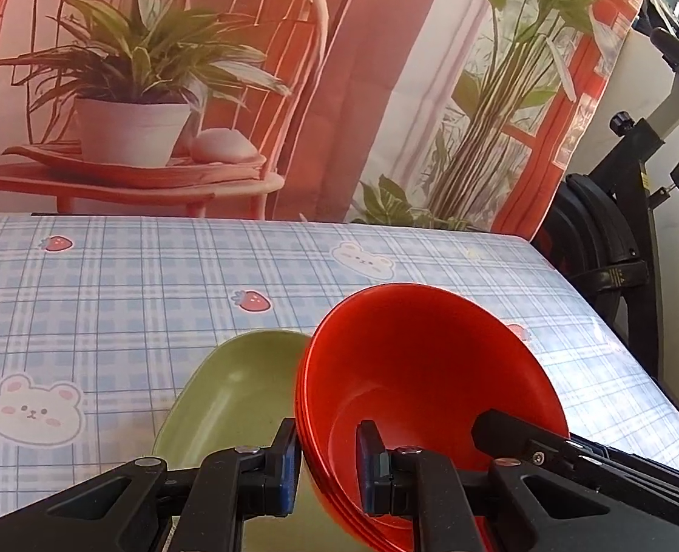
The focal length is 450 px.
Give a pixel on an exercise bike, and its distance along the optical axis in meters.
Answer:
[638,203], 0.647 meters

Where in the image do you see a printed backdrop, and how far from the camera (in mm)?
[152, 63], 383 mm

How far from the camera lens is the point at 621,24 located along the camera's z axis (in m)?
0.514

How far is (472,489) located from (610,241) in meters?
0.755

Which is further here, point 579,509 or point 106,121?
point 106,121

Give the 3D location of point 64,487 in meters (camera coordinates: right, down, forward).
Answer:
(-0.132, 0.098, 0.170)

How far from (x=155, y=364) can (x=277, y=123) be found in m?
0.334

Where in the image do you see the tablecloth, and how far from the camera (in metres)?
(31,324), 0.233 metres

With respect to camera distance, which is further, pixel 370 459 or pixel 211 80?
pixel 211 80

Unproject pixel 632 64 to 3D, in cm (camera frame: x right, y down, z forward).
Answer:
(65.6, -49.6, 77.7)

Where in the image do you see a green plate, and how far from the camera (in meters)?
(236, 402), 0.218 meters

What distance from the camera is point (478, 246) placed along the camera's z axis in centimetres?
50.4

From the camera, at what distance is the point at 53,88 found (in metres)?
0.354

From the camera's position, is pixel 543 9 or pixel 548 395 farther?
pixel 543 9

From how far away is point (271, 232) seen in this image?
0.395 m

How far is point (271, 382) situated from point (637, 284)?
67.7 centimetres

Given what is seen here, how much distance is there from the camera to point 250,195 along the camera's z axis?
21.23 inches

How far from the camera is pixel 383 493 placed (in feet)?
0.312

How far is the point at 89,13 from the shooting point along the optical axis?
0.322 m

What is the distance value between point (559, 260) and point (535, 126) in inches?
11.63

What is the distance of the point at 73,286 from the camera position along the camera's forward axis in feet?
0.886
